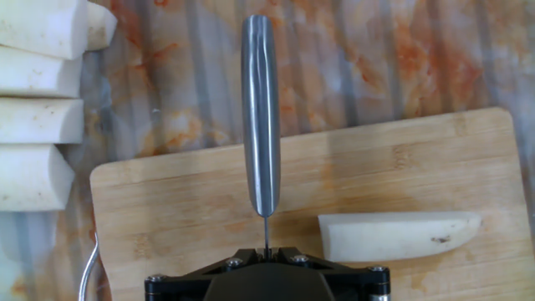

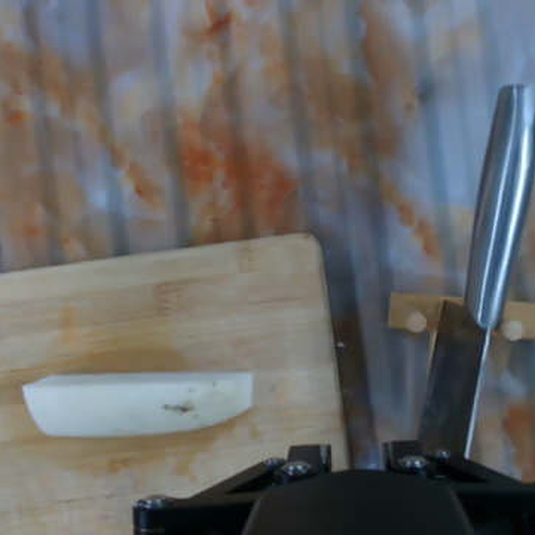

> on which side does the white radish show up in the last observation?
left
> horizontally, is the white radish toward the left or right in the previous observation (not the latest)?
right
